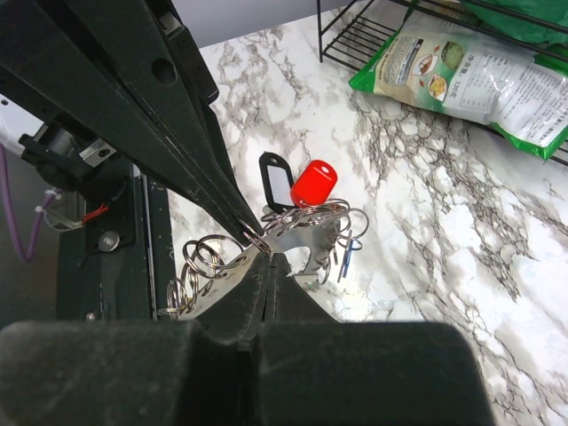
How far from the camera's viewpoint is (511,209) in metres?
0.424

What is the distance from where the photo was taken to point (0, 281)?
47.7 cm

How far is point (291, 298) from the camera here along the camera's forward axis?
0.094m

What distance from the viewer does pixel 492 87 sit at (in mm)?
388

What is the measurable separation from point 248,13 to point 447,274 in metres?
0.540

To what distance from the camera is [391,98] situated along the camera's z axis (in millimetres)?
519

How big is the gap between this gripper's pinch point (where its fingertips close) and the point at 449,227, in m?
0.345

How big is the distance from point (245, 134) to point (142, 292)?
0.266 meters

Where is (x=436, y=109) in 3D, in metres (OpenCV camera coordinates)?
(0.196, -0.138, 0.453)

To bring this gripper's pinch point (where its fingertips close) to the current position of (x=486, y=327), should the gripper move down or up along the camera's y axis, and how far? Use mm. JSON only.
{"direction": "down", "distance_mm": 102}

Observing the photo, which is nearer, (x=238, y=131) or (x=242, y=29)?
(x=238, y=131)

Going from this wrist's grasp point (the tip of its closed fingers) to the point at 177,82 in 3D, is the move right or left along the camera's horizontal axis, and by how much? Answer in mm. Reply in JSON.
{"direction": "left", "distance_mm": 35}

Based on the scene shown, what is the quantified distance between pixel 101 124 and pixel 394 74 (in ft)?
1.366

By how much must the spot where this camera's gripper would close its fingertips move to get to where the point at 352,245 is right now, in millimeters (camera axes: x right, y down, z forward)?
(88, 18, 282)

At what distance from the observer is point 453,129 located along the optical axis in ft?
1.584

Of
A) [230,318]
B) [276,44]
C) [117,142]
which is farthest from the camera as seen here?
[276,44]

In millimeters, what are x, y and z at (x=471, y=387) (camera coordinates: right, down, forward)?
(16, 15, 30)

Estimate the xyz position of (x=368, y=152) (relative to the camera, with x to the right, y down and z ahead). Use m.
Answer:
(0.115, -0.087, 0.486)

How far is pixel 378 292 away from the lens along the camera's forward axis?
1.328 ft

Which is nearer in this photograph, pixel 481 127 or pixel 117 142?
pixel 117 142

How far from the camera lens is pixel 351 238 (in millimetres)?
416

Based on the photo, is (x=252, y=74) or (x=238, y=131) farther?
(x=252, y=74)

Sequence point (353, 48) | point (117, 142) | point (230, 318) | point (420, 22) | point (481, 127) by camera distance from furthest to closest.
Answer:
point (353, 48)
point (481, 127)
point (420, 22)
point (117, 142)
point (230, 318)

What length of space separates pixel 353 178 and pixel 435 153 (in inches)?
4.57

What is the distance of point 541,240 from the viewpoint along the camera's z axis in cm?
40.3

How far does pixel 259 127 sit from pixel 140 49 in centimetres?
41.9

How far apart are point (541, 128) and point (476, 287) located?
0.191 meters
